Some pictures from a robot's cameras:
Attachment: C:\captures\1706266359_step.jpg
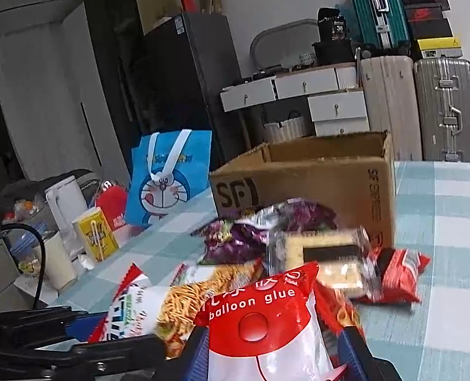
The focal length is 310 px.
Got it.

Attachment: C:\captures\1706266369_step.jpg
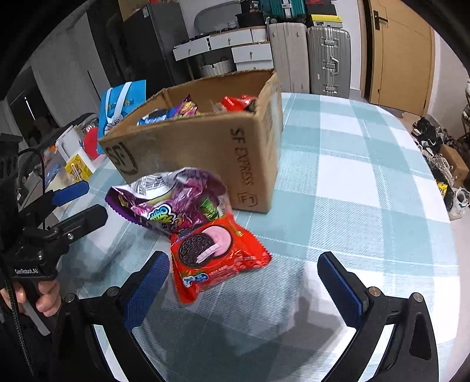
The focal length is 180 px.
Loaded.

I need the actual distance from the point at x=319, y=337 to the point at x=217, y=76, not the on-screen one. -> 1.2 feet
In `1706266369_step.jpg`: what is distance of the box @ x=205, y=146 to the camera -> 0.5 feet
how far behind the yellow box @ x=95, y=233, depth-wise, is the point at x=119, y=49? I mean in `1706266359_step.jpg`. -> 7.8 feet
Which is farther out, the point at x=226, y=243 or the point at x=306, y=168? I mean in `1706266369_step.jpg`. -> The point at x=306, y=168
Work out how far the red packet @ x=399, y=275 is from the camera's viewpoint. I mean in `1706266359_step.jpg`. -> 0.8 feet
